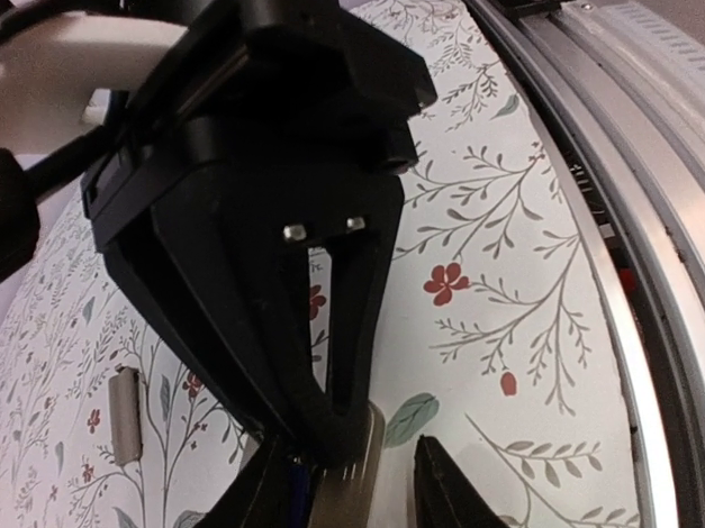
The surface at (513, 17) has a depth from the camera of 26 cm.
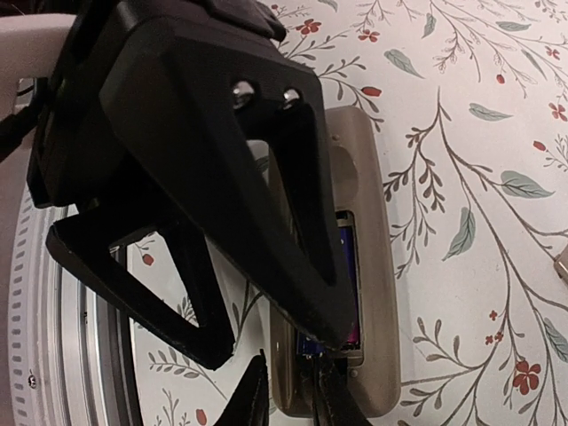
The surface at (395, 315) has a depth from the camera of 10 cm.
